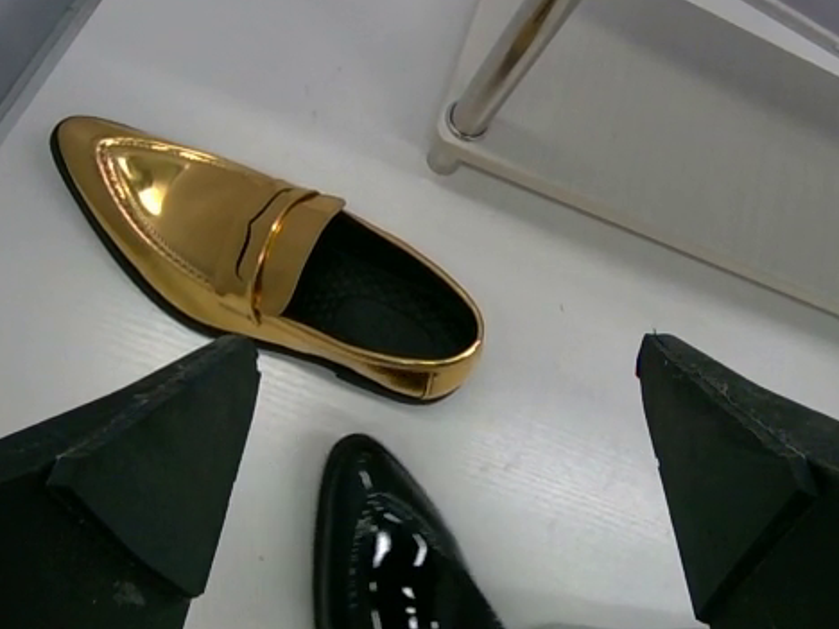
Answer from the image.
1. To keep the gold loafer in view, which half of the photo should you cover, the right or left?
right
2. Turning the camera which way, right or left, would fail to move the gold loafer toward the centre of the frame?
right
